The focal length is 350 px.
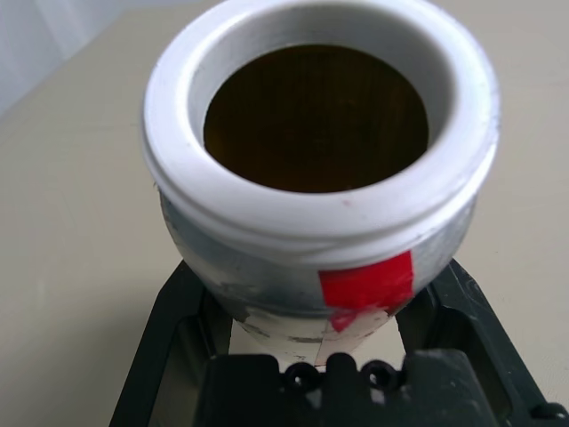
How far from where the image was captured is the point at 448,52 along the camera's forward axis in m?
0.060

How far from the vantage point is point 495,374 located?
0.220 ft

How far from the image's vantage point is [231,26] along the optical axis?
6.5cm

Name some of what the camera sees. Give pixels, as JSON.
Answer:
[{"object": "bottle", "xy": [316, 168]}]

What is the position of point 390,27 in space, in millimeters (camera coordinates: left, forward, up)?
(-20, 66, 36)

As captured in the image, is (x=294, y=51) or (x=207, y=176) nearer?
(x=207, y=176)

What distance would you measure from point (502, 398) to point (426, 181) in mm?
46

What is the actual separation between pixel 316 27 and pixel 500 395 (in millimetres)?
79

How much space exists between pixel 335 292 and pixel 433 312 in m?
0.039

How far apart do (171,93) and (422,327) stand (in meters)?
0.078

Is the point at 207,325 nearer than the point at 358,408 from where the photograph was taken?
No

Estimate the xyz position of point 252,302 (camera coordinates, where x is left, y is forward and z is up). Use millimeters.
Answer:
(6, 63, -16)

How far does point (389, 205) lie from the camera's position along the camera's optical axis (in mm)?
49

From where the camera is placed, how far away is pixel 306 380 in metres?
0.062

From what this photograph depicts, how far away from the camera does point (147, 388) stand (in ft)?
0.219

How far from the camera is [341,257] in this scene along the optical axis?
0.164ft

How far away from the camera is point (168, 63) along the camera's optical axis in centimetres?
6.1
